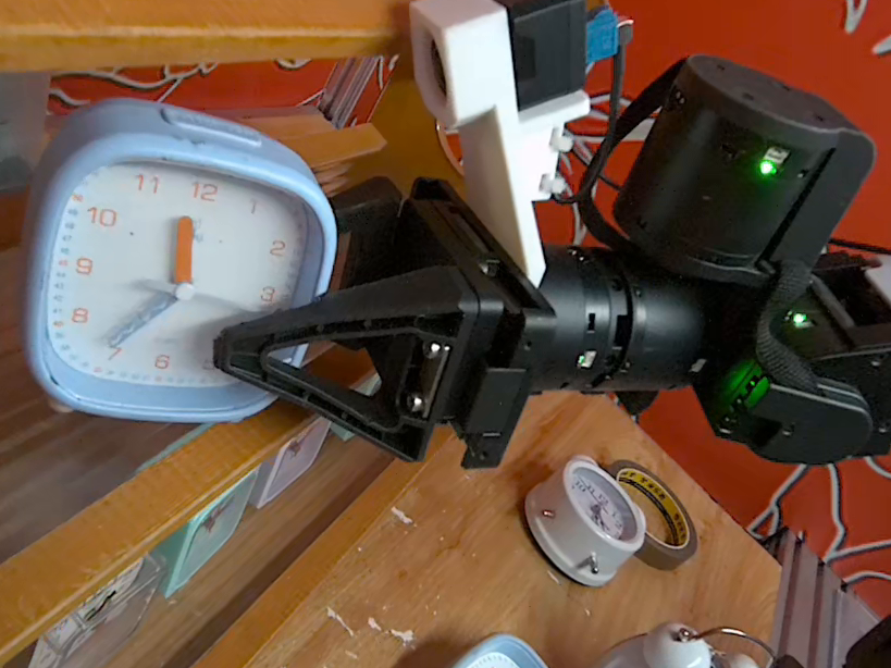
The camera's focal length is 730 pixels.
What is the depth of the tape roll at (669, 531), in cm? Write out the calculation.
True span ≈ 10.0 cm
Edge pixels: (639, 465), (675, 568)
Span in pixels = √((675 - 639)² + (568 - 465)²) = 109 px
Depth = focal length × true span / span in pixels = 730 × 10.0 / 109 = 67.0 cm
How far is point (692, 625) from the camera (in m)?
0.610
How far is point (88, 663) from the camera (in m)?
0.323
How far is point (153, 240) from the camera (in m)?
0.230
